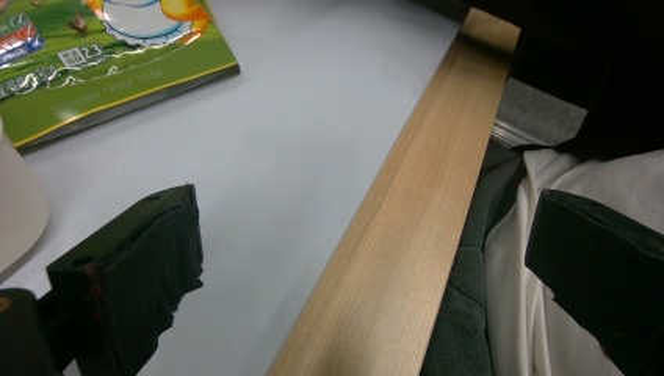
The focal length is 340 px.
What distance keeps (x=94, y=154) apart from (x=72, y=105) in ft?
0.080

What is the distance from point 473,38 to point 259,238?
0.301 m

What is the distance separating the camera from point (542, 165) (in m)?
0.294

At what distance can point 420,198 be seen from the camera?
0.204 metres

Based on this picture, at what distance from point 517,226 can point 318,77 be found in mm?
167

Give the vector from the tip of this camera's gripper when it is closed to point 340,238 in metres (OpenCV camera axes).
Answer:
(-0.006, 0.017, 0.045)

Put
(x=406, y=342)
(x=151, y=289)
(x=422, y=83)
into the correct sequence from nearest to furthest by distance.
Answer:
(x=151, y=289) → (x=406, y=342) → (x=422, y=83)

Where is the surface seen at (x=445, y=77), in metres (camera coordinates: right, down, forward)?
(0.097, -0.093, 0.285)

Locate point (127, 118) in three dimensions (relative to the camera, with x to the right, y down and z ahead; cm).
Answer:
(-10.5, -3.6, 17.5)

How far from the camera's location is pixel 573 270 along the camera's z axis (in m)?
0.077

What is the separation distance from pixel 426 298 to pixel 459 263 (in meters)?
0.042

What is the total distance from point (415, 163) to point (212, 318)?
0.496ft

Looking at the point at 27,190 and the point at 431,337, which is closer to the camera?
the point at 27,190

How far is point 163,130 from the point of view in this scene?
0.571ft

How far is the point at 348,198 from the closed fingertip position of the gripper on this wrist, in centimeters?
5.8

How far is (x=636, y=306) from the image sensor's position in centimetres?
6.5

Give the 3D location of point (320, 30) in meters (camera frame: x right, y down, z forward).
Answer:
(-0.008, -0.119, 0.256)

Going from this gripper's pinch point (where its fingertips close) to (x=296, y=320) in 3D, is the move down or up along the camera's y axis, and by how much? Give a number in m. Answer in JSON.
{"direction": "down", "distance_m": 0.046}

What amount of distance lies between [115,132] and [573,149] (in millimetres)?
370

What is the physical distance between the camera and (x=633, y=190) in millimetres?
200

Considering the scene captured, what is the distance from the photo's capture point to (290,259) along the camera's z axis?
14.6 cm

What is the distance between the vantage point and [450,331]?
0.558 feet

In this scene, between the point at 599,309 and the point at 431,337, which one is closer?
the point at 599,309

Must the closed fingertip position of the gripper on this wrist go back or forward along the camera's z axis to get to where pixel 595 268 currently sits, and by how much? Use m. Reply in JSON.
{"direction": "back", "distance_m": 0.040}

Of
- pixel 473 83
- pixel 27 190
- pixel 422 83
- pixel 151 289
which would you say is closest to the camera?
pixel 151 289

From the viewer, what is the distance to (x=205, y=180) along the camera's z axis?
0.528 ft
